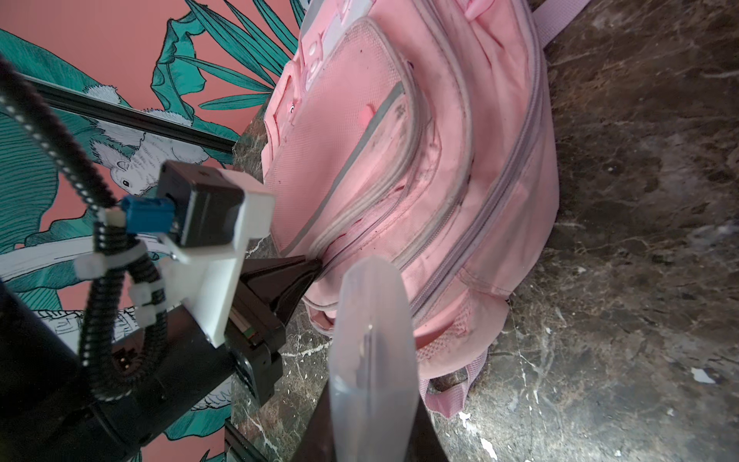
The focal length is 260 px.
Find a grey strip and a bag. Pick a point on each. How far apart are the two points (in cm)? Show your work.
Grey strip: at (398, 90), depth ≈ 17.9 cm
Bag: at (409, 161), depth ≈ 17.6 cm
Offset in the image plane ≈ 4.7 cm
Depth offset = 17.9 - 17.6 = 0.3 cm
Distance = sqrt(offset in the image plane^2 + depth offset^2) = sqrt(4.7^2 + 0.3^2) = 4.7 cm
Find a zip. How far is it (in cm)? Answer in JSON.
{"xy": [465, 246], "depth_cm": 17.5}
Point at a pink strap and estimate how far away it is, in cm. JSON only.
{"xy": [445, 403], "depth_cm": 22.3}
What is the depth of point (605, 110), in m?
0.17
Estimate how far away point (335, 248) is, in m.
0.23
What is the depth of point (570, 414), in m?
0.17
